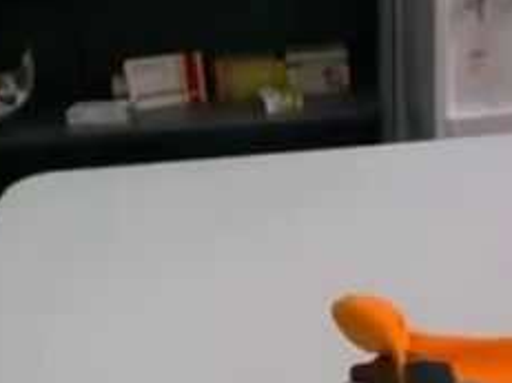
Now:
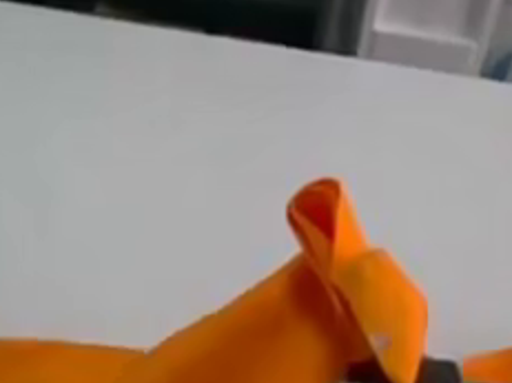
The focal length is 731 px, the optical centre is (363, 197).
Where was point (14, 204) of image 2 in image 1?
[255, 369]
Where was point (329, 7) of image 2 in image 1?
[392, 111]
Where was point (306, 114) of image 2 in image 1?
[499, 199]
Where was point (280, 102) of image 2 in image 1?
[467, 194]
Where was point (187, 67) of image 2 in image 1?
[354, 183]
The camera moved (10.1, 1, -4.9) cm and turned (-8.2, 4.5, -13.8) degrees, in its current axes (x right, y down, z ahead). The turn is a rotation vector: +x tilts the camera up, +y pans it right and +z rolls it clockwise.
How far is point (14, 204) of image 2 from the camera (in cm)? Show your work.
In image 1: (255, 369)
Lens distortion: small
Without the rotation = (255, 369) rotated by (8.2, -4.5, 13.8) degrees = (173, 227)
Parallax in x = 173 - 14 = 159 px
Pixels from centre = 173 - 363 = -190 px
Depth = (focal length * move right - pixels from centre * move ahead) / parallax = (731 * 10.1 - (-190) * (-4.9)) / 159 = (7383.1 - 931) / 159 = 6452.1 / 159 = 40.6 cm
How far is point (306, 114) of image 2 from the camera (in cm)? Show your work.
In image 1: (499, 199)
Lens distortion: small
Without the rotation = (499, 199) rotated by (8.2, -4.5, 13.8) degrees = (450, 121)
Parallax in x = 450 - 306 = 144 px
Pixels from centre = 450 - 363 = 87 px
Depth = (focal length * move right - pixels from centre * move ahead) / parallax = (731 * 10.1 - 87 * (-4.9)) / 144 = (7383.1 - (-426.3)) / 144 = 7809.4 / 144 = 54.2 cm
